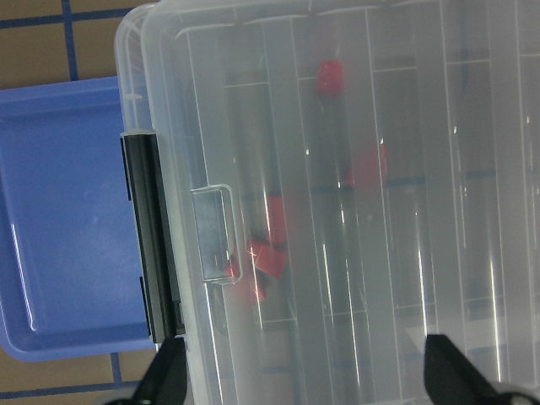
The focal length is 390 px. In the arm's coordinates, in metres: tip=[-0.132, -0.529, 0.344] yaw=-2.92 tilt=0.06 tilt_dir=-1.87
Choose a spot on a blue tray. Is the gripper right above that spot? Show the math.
Blue tray: pixel (72, 299)
Going straight down, the gripper lands at: (276, 232)
Gap right in the picture ≈ -0.264 m
Gap up in the picture ≈ -0.081 m
Picture right, in the arm's axes = (cos(yaw), sin(yaw)) = (cos(-2.92), sin(-2.92)) = (-0.976, -0.220)
Picture up, in the arm's axes = (-sin(yaw), cos(yaw)) = (0.220, -0.976)
Move = gap right × picture right + gap up × picture up = -0.264 × (-0.976, -0.220) + (-0.081) × (0.220, -0.976) = (0.240, 0.137) m
Target = tip + move = (-0.132, -0.529) + (0.240, 0.137) = (0.108, -0.392) m
Length of the move = √(0.240² + 0.137²) = 0.276 m
Lined up (within 0.02 m)? 0.276 ≥ 0.02, so no
